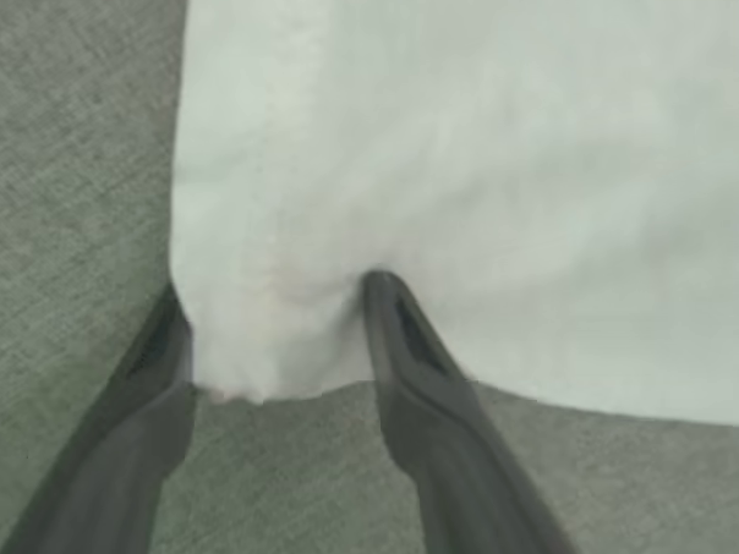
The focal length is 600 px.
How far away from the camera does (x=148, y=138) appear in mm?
76

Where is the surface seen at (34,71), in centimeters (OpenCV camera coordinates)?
(-4.3, -2.7, 7.0)

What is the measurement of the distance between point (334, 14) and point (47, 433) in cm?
7.5

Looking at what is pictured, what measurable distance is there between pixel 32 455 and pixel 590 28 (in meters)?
0.107

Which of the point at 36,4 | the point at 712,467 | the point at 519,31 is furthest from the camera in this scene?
the point at 712,467

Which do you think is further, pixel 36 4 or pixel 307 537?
pixel 307 537

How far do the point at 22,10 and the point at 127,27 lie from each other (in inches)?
0.53

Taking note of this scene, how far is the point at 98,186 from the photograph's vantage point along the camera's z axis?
0.249 feet

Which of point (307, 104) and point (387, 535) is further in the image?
point (387, 535)

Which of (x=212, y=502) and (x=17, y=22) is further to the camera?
(x=212, y=502)

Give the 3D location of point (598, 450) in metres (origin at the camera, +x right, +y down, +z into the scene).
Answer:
(0.040, 0.031, 0.116)

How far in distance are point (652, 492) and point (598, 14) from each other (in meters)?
0.082

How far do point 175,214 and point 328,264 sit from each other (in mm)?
23

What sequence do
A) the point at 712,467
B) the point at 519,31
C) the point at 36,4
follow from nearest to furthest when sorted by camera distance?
the point at 36,4 < the point at 519,31 < the point at 712,467

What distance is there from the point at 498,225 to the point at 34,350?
73mm

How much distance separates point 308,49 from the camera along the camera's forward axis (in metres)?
0.077

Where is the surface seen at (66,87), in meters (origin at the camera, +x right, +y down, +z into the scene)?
(-0.039, -0.025, 0.071)

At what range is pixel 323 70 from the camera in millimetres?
78

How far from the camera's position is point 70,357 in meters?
0.083

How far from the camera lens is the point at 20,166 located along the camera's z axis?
0.073m

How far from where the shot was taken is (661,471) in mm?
117

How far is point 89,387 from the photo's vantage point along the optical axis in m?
0.085

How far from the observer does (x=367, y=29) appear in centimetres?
7.8
